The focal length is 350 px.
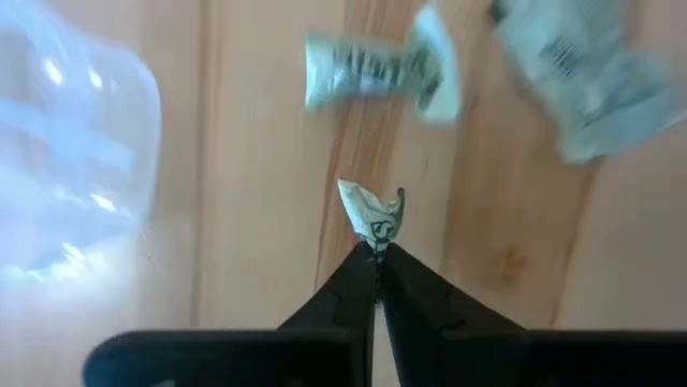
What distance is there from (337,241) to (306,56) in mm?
67

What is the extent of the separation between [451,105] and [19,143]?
0.193 m

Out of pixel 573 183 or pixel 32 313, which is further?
pixel 32 313

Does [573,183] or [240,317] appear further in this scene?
[240,317]

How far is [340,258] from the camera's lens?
0.129 metres

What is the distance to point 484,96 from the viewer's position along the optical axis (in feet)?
0.356

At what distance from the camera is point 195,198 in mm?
141

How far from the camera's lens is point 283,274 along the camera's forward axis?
137mm

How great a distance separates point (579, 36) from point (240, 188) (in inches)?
4.74

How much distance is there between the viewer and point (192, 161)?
0.456ft

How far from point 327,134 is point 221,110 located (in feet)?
0.143

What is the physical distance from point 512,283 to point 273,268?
8.7cm

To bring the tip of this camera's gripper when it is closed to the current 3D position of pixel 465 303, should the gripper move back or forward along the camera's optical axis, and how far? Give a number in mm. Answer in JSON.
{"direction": "back", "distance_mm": 42}

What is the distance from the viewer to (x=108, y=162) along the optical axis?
15.0 centimetres

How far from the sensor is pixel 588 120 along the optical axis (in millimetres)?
99

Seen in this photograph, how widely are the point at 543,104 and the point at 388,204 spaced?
56 mm

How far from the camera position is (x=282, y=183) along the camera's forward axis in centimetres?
13.1

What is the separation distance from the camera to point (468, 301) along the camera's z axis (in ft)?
0.223

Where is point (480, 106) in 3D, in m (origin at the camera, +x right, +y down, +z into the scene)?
(0.042, -0.028, 0.109)

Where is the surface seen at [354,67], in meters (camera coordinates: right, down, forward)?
(0.003, -0.041, 0.110)

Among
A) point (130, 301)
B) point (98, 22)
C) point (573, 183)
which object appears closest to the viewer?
point (573, 183)

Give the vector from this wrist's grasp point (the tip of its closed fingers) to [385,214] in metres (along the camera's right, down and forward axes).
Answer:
(0.003, -0.013, 0.003)

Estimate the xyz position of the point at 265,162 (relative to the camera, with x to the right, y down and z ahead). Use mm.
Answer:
(-30, -13, 131)

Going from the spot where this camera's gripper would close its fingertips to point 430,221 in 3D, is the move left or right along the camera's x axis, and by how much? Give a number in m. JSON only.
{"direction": "right", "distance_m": 0.019}

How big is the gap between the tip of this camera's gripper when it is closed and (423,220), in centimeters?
2.2

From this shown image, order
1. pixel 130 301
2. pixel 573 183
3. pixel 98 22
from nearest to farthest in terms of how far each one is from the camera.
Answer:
pixel 573 183 < pixel 98 22 < pixel 130 301

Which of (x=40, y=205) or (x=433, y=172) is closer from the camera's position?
(x=433, y=172)
